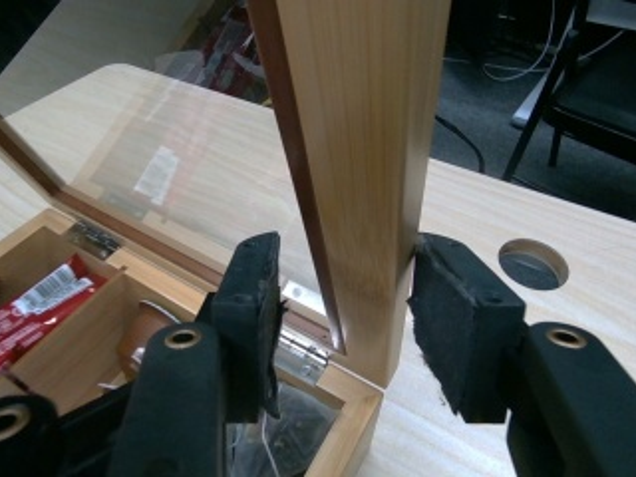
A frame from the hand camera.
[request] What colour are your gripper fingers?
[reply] Black
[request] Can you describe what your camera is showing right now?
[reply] Two dark gripper fingers are on either side of the frame of an open, clear-lidded wooden box with compartments, which sits on a pale wood-grain table.
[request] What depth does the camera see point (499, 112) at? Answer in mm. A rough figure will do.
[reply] About 1601 mm from the camera.
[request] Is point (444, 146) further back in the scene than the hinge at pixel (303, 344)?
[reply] Yes
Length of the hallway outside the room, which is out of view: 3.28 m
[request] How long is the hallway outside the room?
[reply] 3.28 m
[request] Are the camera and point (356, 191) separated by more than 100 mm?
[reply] No
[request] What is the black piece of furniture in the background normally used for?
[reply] Sitting on
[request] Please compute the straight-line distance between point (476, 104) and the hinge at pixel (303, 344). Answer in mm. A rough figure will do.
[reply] Approximately 1657 mm.
